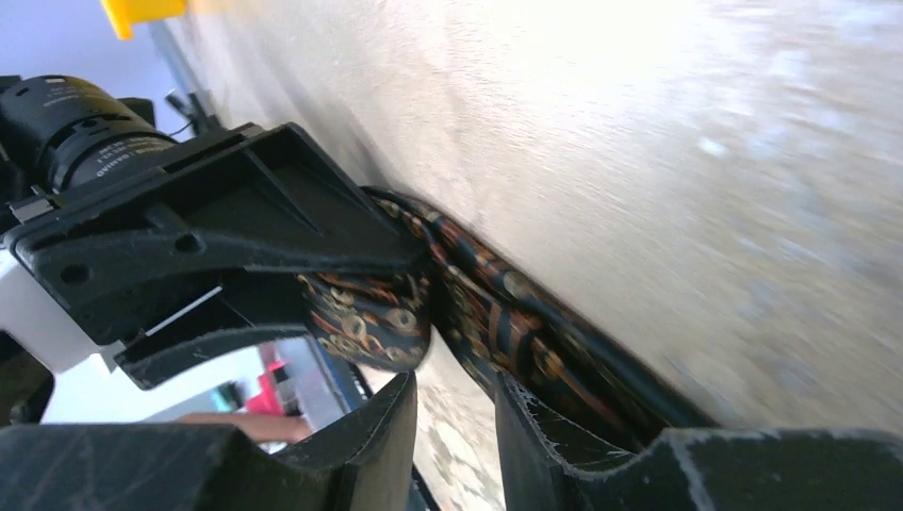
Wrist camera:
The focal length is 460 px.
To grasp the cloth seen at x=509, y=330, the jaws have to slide right.
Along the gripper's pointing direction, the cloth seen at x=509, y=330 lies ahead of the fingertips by 6 millimeters.
